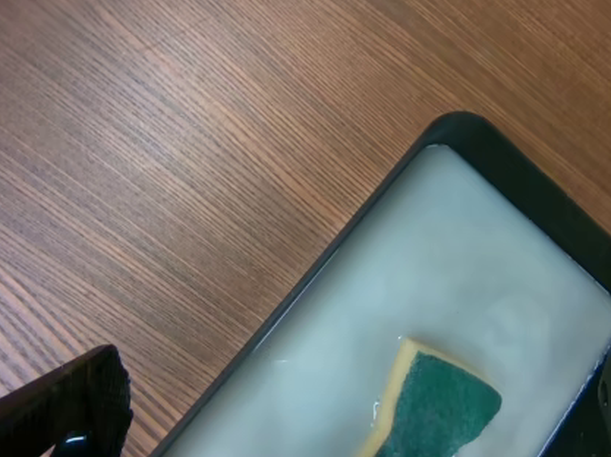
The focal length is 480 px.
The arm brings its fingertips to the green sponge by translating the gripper 39 mm right, 125 mm down and 100 mm forward.
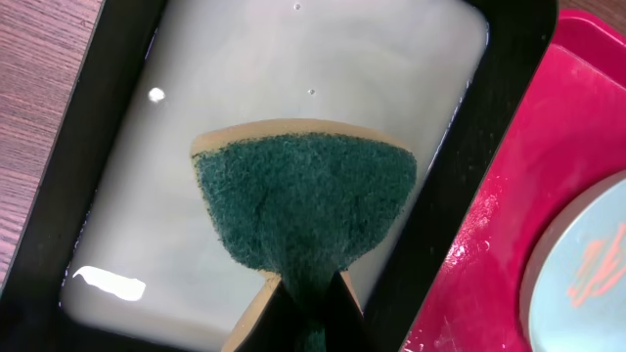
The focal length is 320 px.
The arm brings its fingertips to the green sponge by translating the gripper 1 mm left, 30 mm up and 9 mm forward.
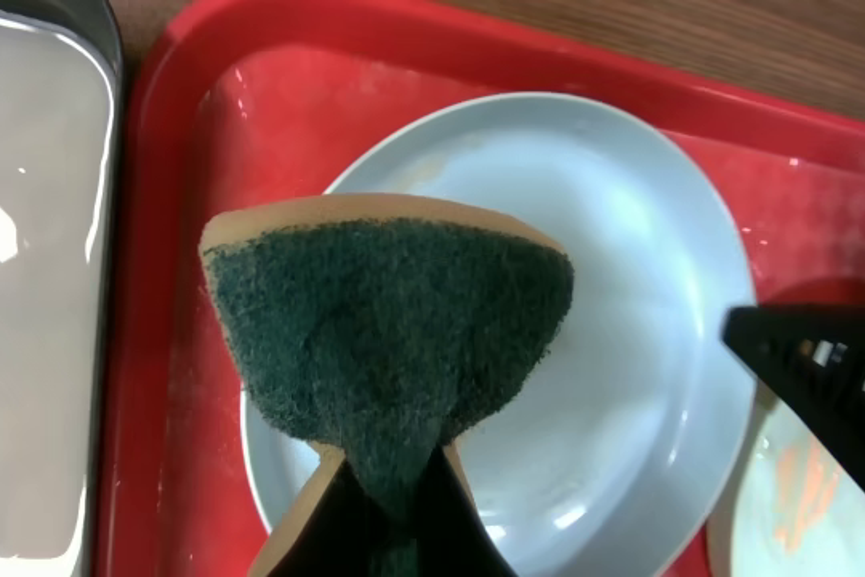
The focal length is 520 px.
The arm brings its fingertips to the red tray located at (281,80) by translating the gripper 34 mm left, 60 mm up and 95 mm forward.
